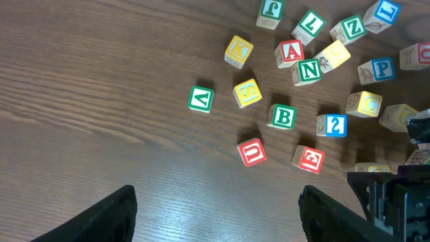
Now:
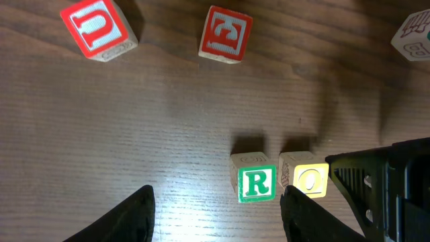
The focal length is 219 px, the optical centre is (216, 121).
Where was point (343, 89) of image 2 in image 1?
hidden
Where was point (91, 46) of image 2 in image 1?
[250, 161]
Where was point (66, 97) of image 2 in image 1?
[222, 179]
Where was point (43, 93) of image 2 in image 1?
[212, 176]
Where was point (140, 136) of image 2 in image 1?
[256, 204]
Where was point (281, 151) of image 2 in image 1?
hidden
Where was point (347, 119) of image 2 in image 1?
hidden
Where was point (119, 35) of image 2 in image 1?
[263, 157]
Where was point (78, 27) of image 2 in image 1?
[246, 152]
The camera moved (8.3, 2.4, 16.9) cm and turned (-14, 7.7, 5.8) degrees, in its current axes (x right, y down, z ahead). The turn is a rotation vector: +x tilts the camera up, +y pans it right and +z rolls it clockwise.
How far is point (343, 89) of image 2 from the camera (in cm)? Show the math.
Match in image 1: hidden, so can't triangulate
Depth: about 19.7 cm
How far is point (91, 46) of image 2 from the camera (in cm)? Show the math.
Match in image 1: (250, 161)
Lens distortion: small
Without the rotation = (250, 161) rotated by (14, -7.7, -5.8) degrees = (221, 105)
Parallax in x = 221 - 91 = 130 px
Pixels from centre = 221 - 216 = 5 px
Depth = (focal length * move right - pixels from centre * move ahead) / parallax = (219 * 8.3 - 5 * 16.9) / 130 = (1817.7 - 84.5) / 130 = 1733.2 / 130 = 13.3 cm
